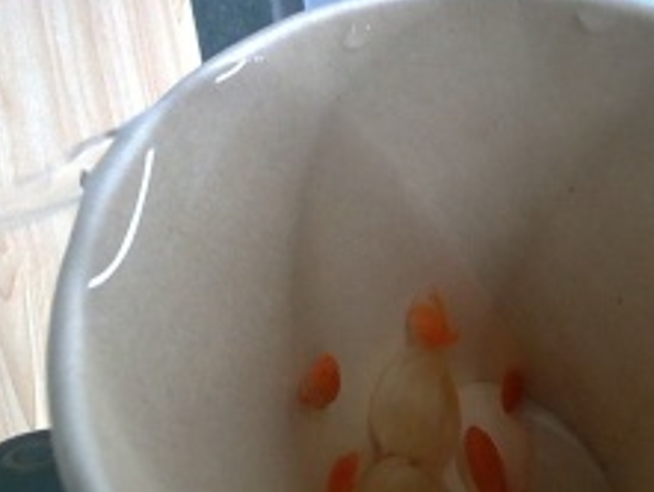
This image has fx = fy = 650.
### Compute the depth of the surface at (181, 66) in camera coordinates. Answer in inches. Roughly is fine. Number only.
20

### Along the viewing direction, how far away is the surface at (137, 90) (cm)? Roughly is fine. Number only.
47

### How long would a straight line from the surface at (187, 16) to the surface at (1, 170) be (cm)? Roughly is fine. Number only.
22

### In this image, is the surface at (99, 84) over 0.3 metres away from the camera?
yes

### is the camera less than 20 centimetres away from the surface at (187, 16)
no

